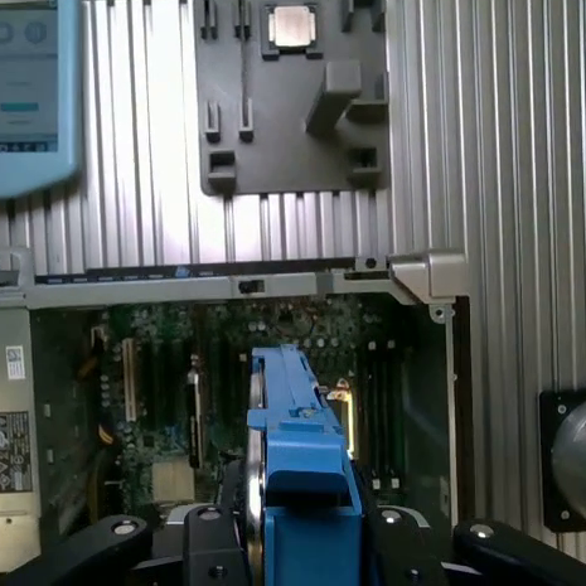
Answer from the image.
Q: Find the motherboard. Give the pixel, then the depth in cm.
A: <159, 383>, 53.1cm
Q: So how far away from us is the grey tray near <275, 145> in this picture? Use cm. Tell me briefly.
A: About 54.0cm.
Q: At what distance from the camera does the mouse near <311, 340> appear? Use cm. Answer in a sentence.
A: The camera can't see the mouse from here.
